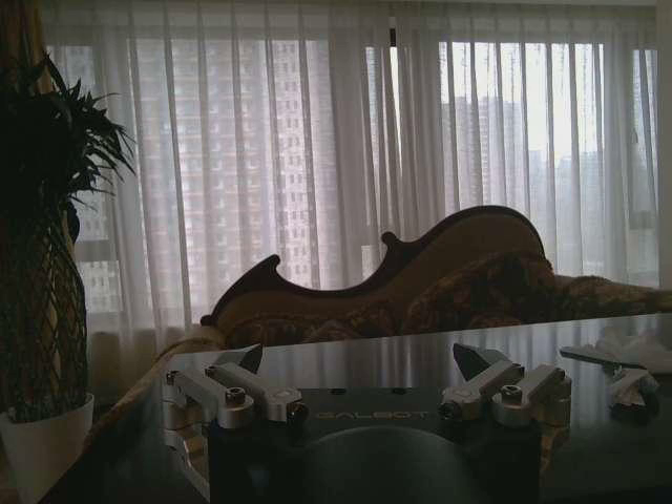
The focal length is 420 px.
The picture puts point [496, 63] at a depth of 267 cm.
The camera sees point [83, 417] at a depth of 167 cm.
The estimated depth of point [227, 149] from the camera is 243 cm.
